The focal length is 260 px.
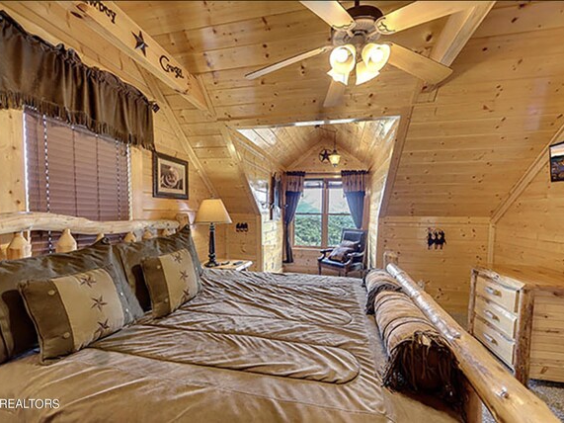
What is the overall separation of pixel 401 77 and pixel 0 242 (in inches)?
108

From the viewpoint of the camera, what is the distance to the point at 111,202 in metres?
2.02

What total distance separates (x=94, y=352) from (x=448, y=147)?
3.13m

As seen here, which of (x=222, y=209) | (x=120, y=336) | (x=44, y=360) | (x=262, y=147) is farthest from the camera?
(x=262, y=147)

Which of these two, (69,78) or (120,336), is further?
(69,78)

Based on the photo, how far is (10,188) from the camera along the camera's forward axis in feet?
4.52

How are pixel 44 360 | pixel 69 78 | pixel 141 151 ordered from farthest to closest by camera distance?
pixel 141 151 → pixel 69 78 → pixel 44 360

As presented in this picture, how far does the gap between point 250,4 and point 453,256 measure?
3.88m

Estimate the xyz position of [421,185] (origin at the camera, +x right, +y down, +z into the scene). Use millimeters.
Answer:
(1682, -314, 3055)

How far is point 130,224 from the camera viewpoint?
210 cm

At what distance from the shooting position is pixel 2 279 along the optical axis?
3.56 feet

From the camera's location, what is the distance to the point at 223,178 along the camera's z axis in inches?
133

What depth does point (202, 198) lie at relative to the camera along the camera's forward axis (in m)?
3.41

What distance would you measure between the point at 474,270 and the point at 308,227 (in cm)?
329

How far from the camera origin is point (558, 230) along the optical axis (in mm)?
2298

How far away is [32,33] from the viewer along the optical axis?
1252mm

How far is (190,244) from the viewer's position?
81.2 inches

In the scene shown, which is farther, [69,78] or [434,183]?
[434,183]

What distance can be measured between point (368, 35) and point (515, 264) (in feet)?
10.6

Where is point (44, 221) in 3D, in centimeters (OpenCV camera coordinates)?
(-133, 6, 147)

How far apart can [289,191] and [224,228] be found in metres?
1.84

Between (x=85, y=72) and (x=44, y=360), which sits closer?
(x=44, y=360)

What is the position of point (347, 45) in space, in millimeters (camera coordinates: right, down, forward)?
(279, -704, 1086)
